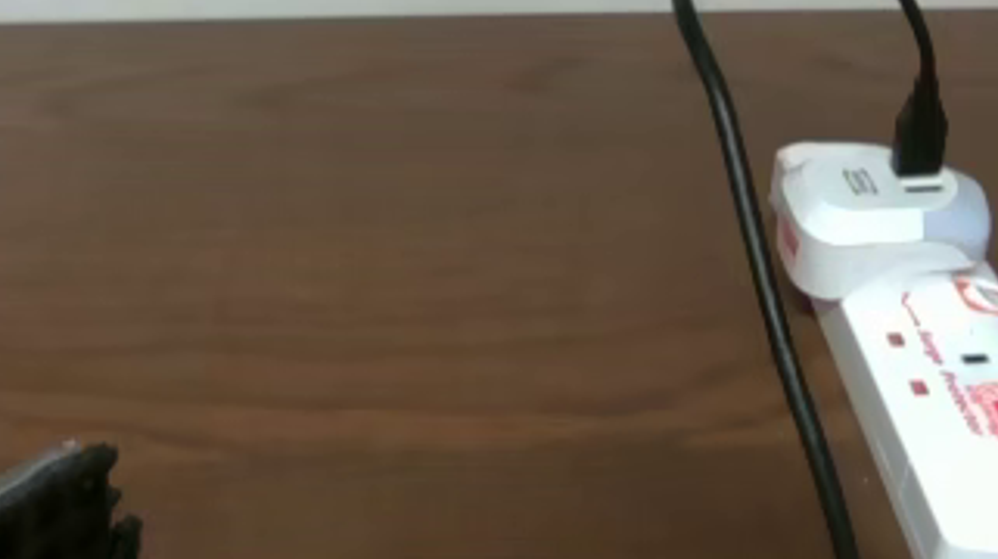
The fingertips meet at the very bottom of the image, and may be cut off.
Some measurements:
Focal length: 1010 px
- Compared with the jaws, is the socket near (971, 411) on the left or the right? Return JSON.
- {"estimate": "right"}
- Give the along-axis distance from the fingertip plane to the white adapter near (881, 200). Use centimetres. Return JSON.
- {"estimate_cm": 25.5}
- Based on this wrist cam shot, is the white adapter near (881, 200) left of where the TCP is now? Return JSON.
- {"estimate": false}
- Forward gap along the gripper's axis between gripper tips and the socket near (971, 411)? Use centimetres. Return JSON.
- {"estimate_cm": 17.0}
